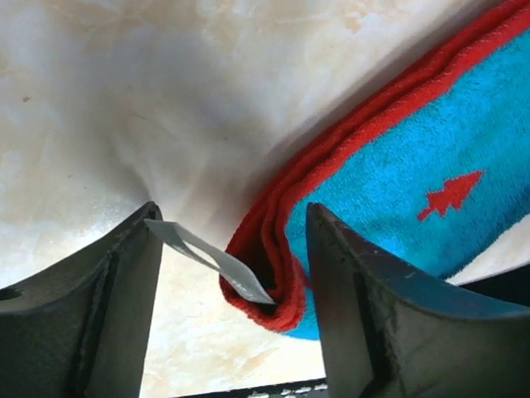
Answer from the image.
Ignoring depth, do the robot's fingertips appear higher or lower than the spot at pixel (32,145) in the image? In the image, the robot's fingertips appear lower than the spot at pixel (32,145).
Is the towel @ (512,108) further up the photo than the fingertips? Yes.
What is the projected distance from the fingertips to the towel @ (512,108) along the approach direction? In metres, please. Around 0.048 m to go.
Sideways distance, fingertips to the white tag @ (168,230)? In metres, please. That's 0.021 m left.
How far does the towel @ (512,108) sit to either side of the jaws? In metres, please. 0.115 m right.
